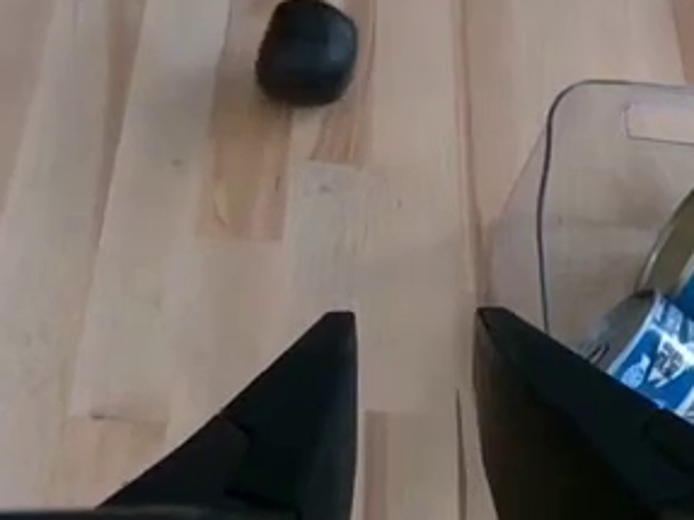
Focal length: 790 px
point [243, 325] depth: 37 cm
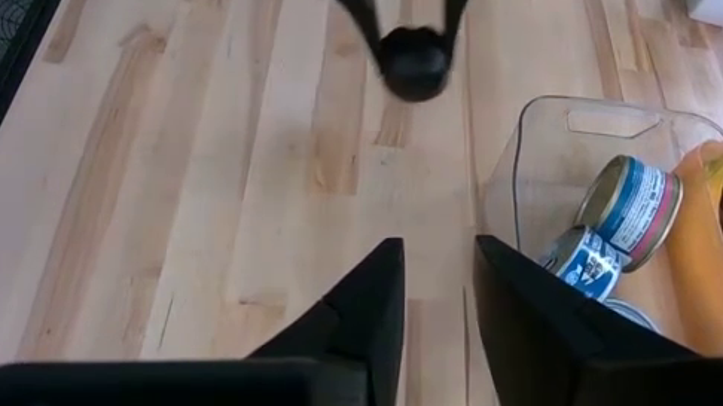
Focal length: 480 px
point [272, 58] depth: 44 cm
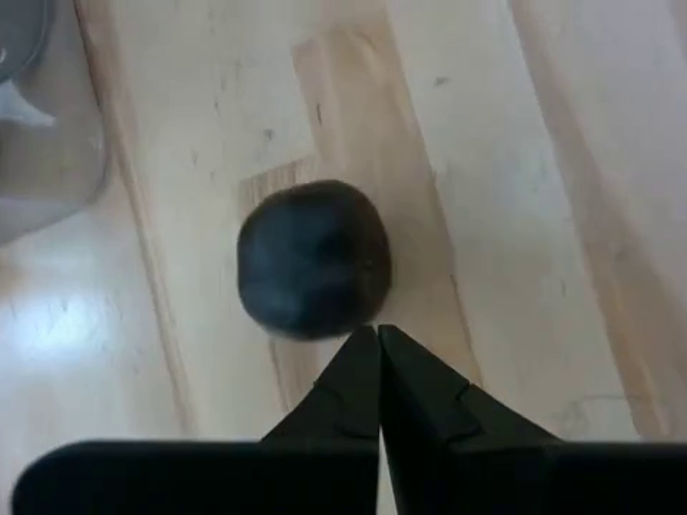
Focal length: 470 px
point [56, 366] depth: 24 cm
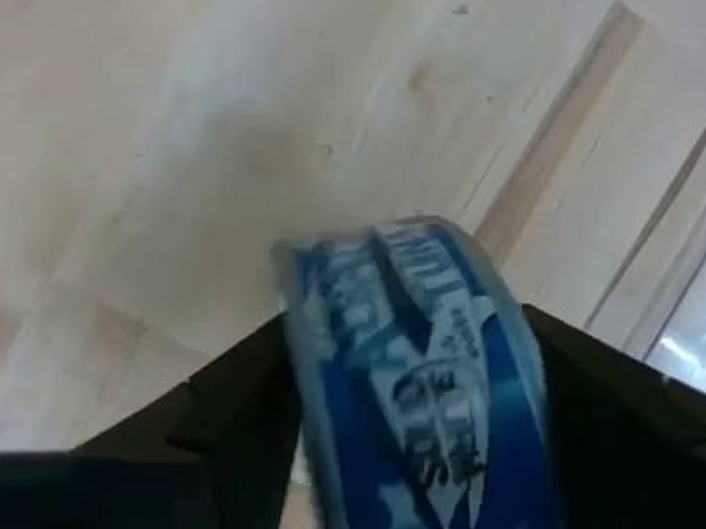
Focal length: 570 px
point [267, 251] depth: 14 cm
